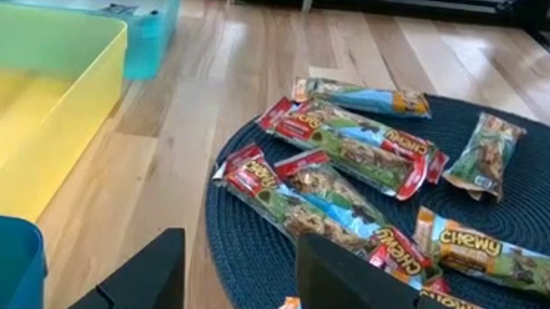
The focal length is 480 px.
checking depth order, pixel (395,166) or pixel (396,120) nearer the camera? Pixel (395,166).
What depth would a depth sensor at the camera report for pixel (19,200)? About 26.8 cm.
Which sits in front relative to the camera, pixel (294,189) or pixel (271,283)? Pixel (271,283).
